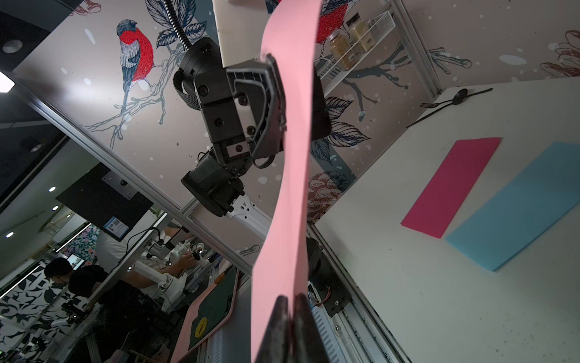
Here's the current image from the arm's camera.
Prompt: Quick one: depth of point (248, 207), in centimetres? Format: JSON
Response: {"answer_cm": 55.1}

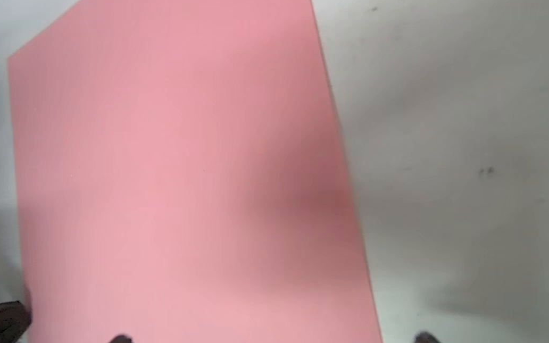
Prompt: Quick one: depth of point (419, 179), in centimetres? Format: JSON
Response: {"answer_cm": 12.0}

